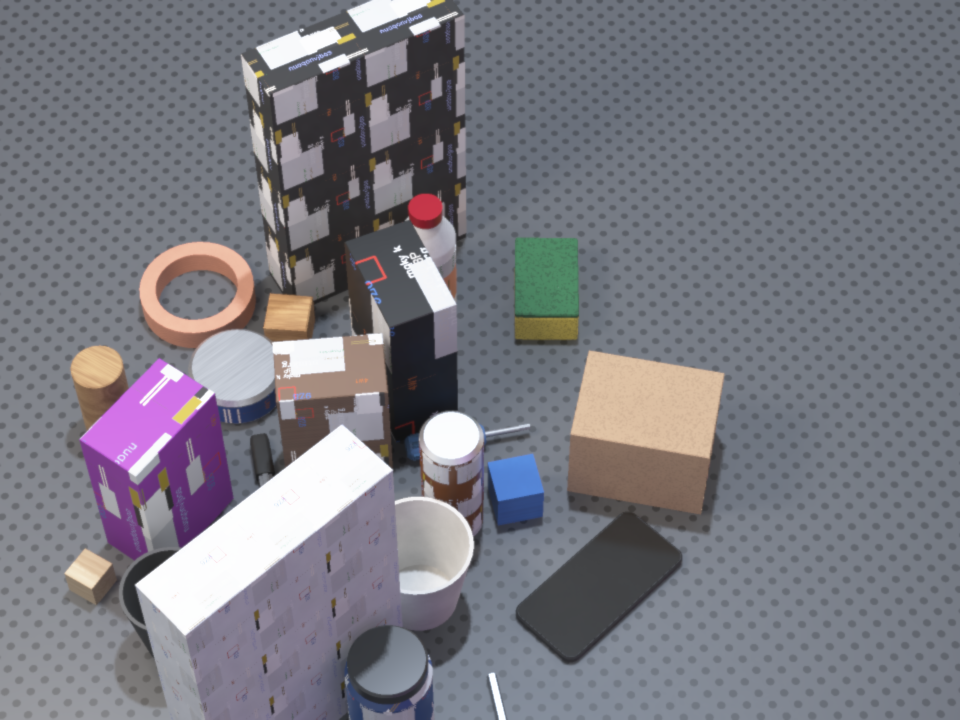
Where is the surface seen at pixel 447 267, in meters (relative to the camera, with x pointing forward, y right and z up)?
(1.976, -0.029, 0.083)

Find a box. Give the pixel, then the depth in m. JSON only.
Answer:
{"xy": [332, 393], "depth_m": 1.795}

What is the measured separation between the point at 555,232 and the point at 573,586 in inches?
15.32

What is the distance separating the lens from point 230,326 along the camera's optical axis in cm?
200.6

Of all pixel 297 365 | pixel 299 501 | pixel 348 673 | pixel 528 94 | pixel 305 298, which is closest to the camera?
pixel 299 501

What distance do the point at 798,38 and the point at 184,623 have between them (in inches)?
40.65

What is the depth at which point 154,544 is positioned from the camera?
1.831 m

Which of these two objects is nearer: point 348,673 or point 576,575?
point 348,673

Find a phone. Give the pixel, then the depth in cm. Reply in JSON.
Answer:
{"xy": [598, 586], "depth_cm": 186.0}

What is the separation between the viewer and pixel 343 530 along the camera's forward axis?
1.583 metres

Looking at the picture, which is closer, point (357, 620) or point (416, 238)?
point (357, 620)

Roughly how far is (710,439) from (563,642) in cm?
21.0

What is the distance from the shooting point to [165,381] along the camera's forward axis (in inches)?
70.55

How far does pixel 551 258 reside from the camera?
2.022 m

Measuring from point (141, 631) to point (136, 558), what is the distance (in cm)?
12.4

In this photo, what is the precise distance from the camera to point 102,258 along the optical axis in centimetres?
207.4

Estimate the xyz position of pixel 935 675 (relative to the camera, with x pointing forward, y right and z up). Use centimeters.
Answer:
(182.1, 37.8, -26.2)

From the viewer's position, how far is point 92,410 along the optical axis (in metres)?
1.910

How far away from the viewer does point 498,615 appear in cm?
185.4
